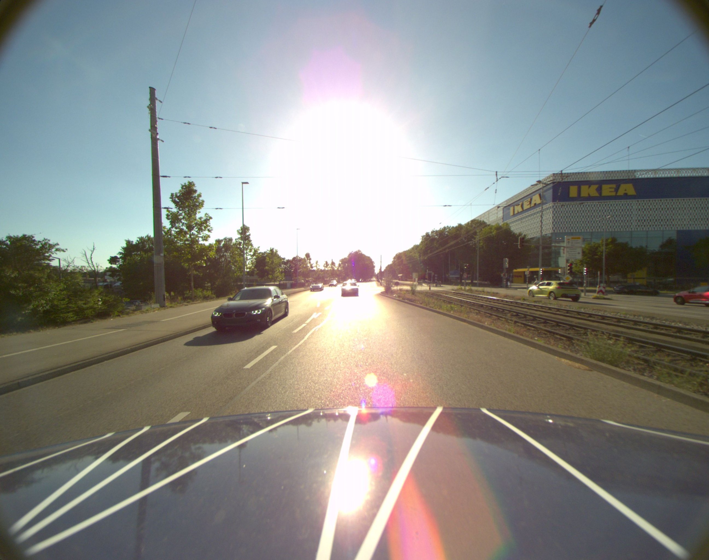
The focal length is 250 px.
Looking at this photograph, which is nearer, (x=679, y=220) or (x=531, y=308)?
(x=531, y=308)

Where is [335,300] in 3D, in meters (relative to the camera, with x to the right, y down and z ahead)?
(-1.70, 1.42, 20.39)

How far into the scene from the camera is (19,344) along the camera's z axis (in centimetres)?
660

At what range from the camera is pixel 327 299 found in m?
21.7

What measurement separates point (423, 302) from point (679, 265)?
102 metres

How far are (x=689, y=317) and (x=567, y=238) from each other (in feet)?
62.3

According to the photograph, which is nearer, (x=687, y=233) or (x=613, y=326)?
(x=613, y=326)

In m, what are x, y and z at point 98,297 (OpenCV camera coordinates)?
(-10.90, 0.62, 10.55)

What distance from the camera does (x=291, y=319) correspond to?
11.0 m

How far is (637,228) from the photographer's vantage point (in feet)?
228

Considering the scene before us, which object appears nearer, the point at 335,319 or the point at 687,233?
the point at 335,319

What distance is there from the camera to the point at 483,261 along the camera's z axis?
218ft

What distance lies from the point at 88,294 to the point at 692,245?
100022mm

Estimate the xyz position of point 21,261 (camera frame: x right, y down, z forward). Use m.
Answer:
(-11.23, -0.72, 8.36)

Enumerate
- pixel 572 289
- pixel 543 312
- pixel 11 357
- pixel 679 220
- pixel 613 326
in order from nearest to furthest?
pixel 11 357 → pixel 613 326 → pixel 543 312 → pixel 572 289 → pixel 679 220

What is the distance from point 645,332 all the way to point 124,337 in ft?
52.9

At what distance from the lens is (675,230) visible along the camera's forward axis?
69.0 metres

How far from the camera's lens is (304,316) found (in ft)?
38.7

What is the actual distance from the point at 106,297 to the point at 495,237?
242 feet

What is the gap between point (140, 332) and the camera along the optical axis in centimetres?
824

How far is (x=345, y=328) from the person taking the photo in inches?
336

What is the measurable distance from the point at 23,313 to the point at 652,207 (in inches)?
4451

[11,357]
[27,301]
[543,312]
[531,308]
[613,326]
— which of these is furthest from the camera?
[531,308]
